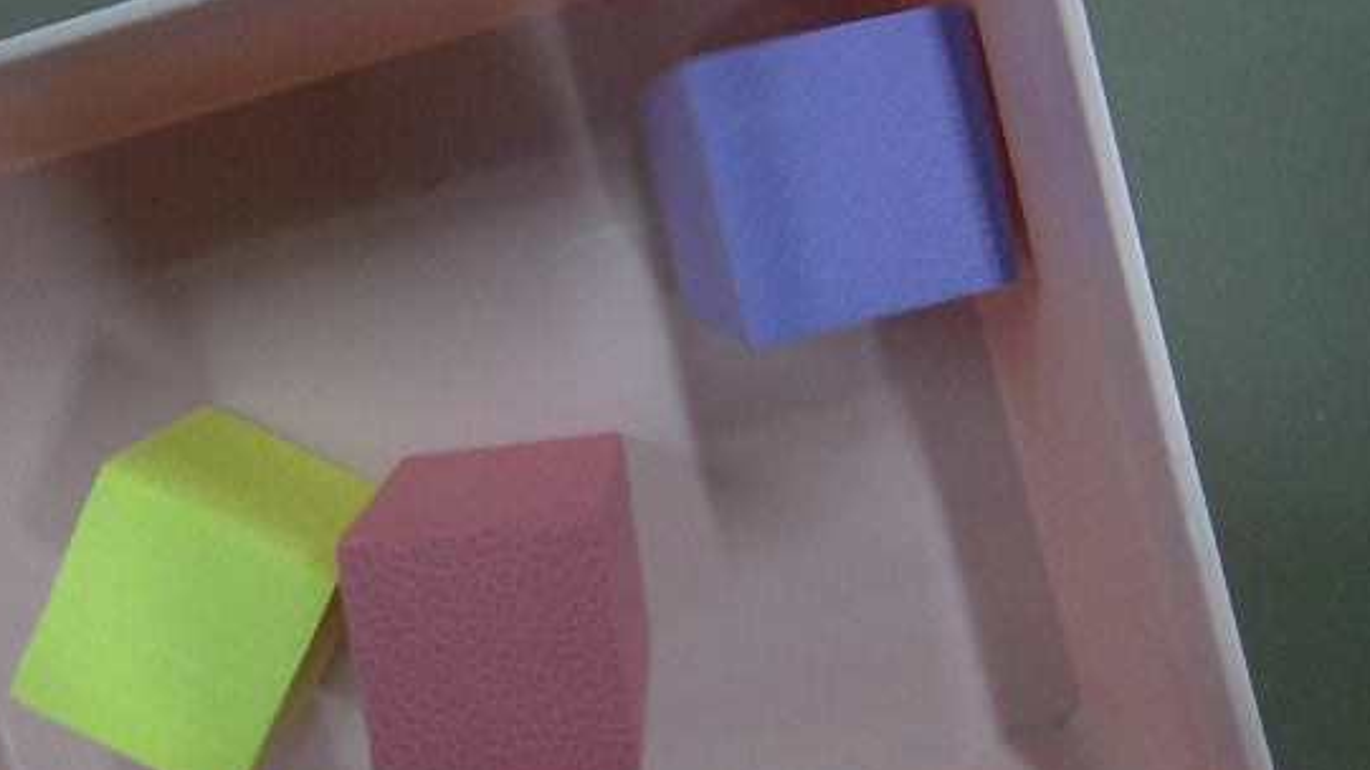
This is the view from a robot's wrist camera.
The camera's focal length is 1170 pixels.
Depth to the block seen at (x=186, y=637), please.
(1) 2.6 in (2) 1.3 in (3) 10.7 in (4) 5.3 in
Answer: (3) 10.7 in
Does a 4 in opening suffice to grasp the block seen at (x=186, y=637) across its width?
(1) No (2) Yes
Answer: (2) Yes
